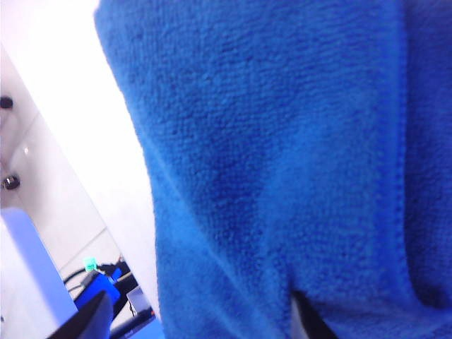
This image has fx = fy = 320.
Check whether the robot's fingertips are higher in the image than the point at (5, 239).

no

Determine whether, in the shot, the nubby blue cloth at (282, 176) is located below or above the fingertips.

above

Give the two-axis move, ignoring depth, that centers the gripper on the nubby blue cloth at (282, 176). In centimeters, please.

right 2.8 cm, then up 1.7 cm

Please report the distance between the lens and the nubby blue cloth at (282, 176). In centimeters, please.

roughly 11.9 cm

